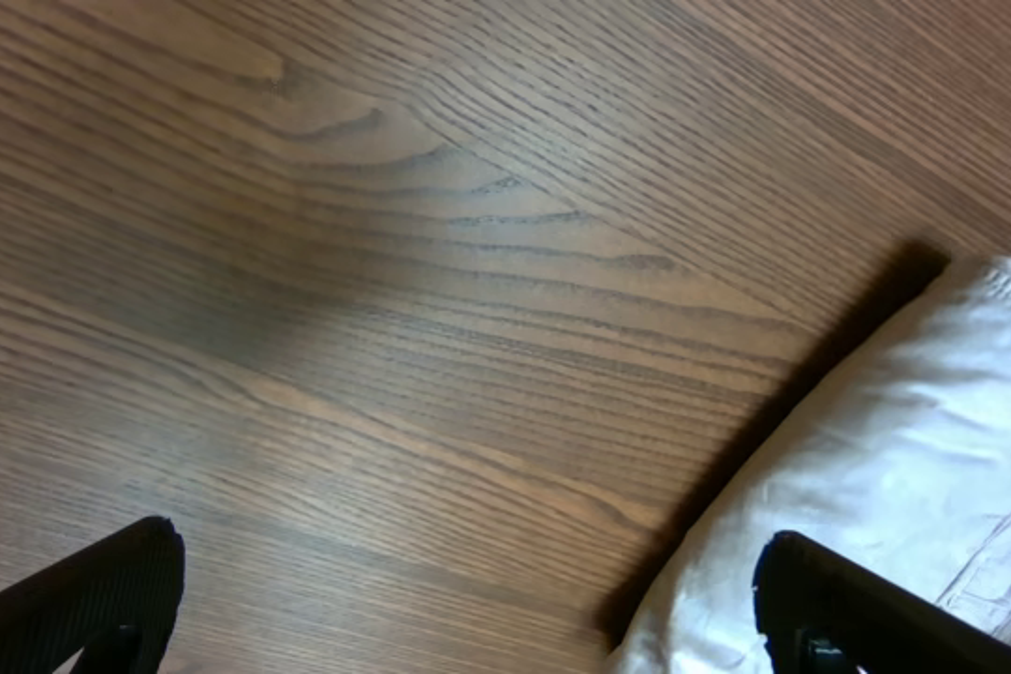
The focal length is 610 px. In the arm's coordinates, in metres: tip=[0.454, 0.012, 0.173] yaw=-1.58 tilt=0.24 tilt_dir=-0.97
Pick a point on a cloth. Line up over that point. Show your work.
Cloth: pixel (907, 468)
Going straight down, the gripper lands at: (389, 288)
Error right in the image ≈ 0.242 m
Error up in the image ≈ -0.087 m
Image right, in the arm's axes = (cos(yaw), sin(yaw)) = (cos(-1.58), sin(-1.58)) = (-0.009, -1.000)
Image up, in the arm's axes = (-sin(yaw), cos(yaw)) = (1.000, -0.009)
Move = error right × image right + error up × image up = 0.242 × (-0.009, -1.000) + (-0.087) × (1.000, -0.009) = (-0.089, -0.241) m
New position = tip + move = (0.454, 0.012) + (-0.089, -0.241) = (0.365, -0.229) m
Length of the move = √((-0.089)² + (-0.241)²) = 0.257 m
Lined up to begin with (within 0.02 m)? 0.257 ≥ 0.02, so no
